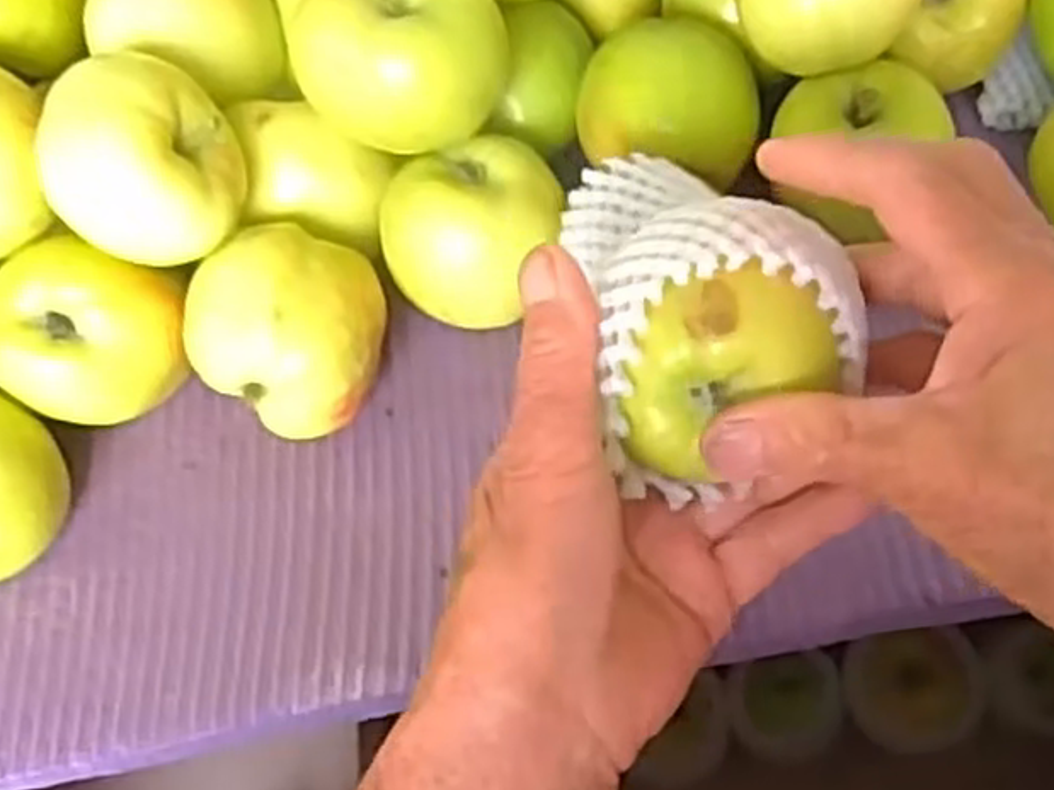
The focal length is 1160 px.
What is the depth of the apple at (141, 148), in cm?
36.3
